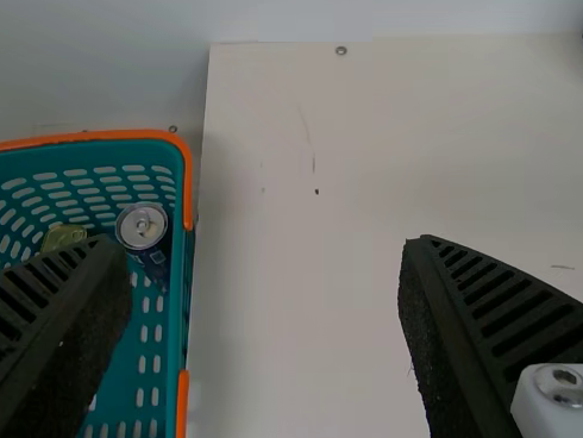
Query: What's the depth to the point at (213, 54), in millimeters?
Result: The point at (213, 54) appears at a camera distance of 591mm.
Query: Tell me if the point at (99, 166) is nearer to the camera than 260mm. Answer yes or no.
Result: no
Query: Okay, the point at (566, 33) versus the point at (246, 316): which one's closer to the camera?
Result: The nearer to the camera, of the point at (566, 33) and the point at (246, 316), is the point at (246, 316).
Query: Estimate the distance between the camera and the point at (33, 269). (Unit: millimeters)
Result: The camera sees the point at (33, 269) at a depth of 100mm.
